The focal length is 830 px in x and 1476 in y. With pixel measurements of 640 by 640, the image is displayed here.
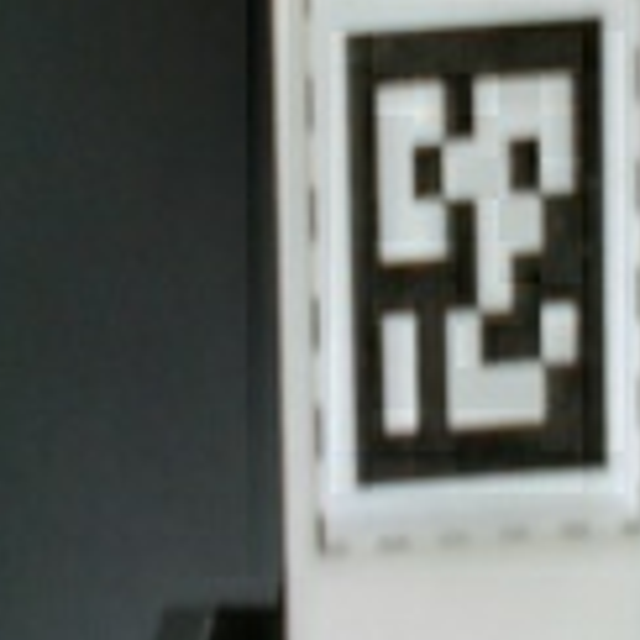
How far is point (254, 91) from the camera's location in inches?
4.50

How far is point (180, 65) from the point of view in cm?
11.4

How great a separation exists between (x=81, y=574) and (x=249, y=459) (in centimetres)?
2.5

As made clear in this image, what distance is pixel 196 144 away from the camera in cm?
11.5

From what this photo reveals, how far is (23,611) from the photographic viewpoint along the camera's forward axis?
0.123m

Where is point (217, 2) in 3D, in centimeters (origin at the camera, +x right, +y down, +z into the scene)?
(-1.4, -2.4, 11.3)

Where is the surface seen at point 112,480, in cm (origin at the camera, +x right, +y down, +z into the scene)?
(-2.8, 1.2, 12.1)

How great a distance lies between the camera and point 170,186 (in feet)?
0.380

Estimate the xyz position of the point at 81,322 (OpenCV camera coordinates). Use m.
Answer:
(-0.032, 0.000, 0.118)

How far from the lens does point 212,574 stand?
12.3 centimetres

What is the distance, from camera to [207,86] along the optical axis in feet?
0.374

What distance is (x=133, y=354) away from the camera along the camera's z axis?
0.119 meters

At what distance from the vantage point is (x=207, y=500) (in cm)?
12.1
